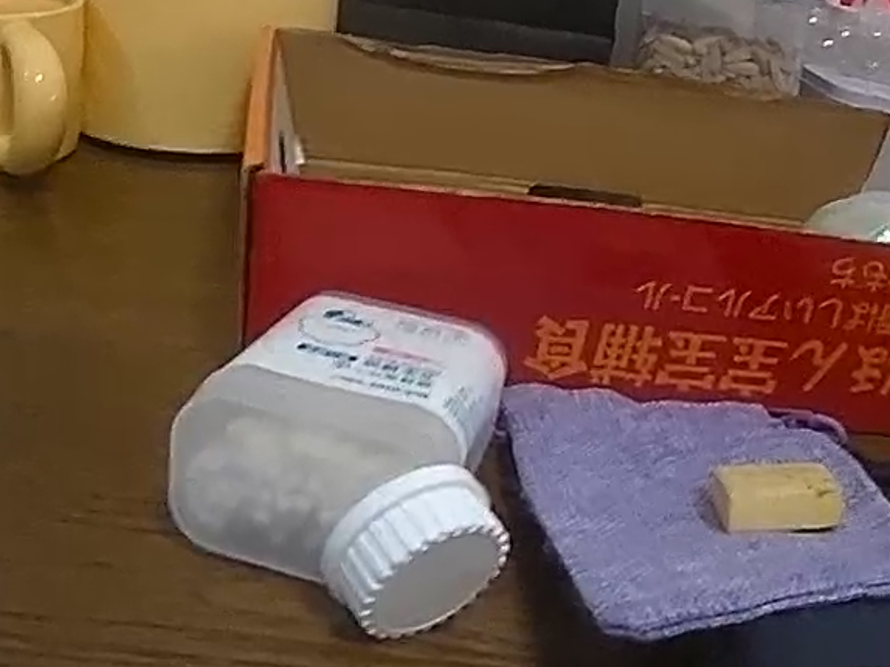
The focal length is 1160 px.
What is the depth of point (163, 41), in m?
0.540
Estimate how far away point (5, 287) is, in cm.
41.3
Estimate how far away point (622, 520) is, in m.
0.281
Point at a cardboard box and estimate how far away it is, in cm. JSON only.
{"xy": [597, 216], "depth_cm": 32.9}
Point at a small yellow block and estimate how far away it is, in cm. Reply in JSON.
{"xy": [752, 495], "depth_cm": 28.0}
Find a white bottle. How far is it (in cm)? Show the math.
Location: (331, 453)
Endpoints: (214, 372), (497, 519)
Size in pixels = sqrt((497 - 214)^2 + (519 - 372)^2) = 319 px
True size ≈ 7.5 cm
Distance = focal length * true size / size in pixels = 1160 * 7.5 / 319 = 27.3 cm
